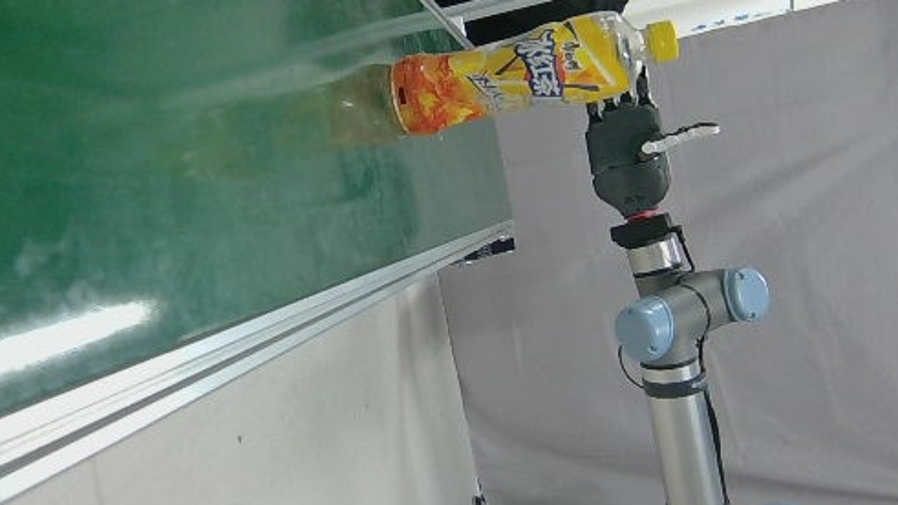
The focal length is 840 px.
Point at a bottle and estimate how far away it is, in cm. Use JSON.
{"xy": [578, 61], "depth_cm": 69.0}
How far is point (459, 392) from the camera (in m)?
1.669
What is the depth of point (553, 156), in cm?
162.6
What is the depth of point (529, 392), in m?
1.645
